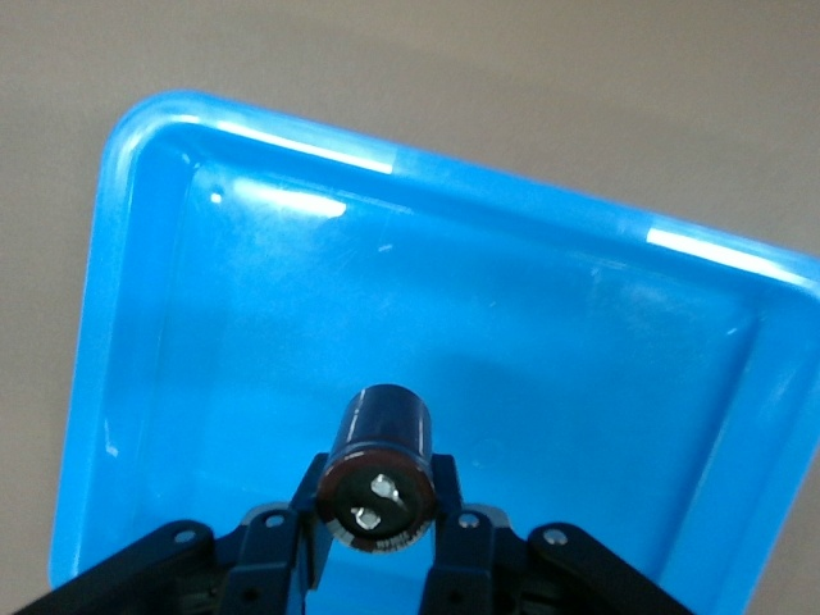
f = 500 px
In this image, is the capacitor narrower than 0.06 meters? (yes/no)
yes

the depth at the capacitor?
0.122 meters

